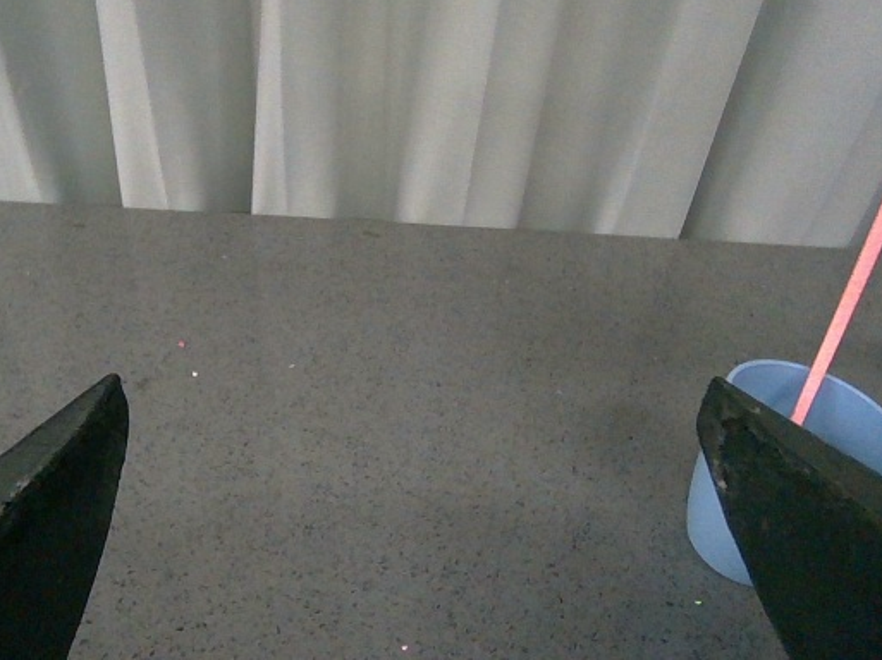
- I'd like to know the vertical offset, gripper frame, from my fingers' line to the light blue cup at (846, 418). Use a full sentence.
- Aligning the fingers with the light blue cup at (846, 418), as seen in the wrist camera, takes a vertical move of 17.4 cm down.
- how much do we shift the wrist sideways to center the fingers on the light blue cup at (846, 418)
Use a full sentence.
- In the left-right direction, the light blue cup at (846, 418) is displaced from the claw by 24.7 cm right.
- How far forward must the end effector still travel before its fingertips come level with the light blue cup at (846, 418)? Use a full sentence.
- To be level with the light blue cup at (846, 418), the gripper must still advance 17.9 cm.
